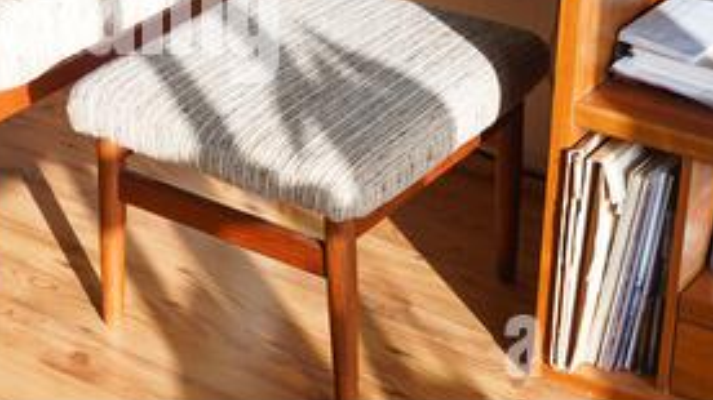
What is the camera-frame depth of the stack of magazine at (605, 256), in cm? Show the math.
Edges: (624, 141), (599, 368)
Physical size parallel to the image plane ~ 28.4 cm
Apparent size = sqrt((624 - 599)**2 + (368 - 141)**2) = 228 px
Focal length ~ 1820 px
Depth = focal length * physical size / apparent size = 1820 * 28.4 / 228 = 226.7 cm
